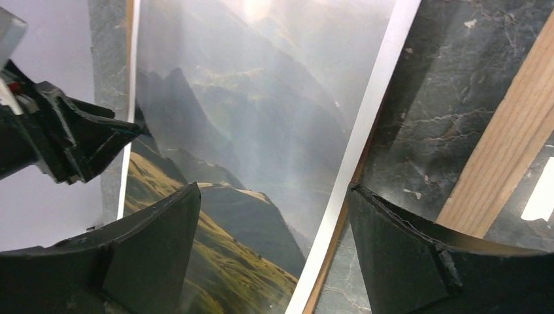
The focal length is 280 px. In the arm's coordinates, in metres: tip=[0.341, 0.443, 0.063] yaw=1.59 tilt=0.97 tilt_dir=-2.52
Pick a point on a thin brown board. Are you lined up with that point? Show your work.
Thin brown board: at (520, 127)
Spot straight below the gripper: (319, 175)
Offset right in the image ≈ 0.098 m
Offset up in the image ≈ 0.033 m
Image right, in the arm's axes = (cos(yaw), sin(yaw)) = (cos(1.59), sin(1.59)) = (-0.019, 1.000)
Image up, in the arm's axes = (-sin(yaw), cos(yaw)) = (-1.000, -0.019)
Move = offset right · image right + offset up · image up = 0.098 · (-0.019, 1.000) + 0.033 · (-1.000, -0.019) = (-0.035, 0.097) m
Target = tip + move = (0.341, 0.443) + (-0.035, 0.097) = (0.306, 0.540) m
Distance to move = √((-0.035)² + 0.097²) = 0.103 m
Lined up (within 0.02 m)? 0.103 ≥ 0.02, so no
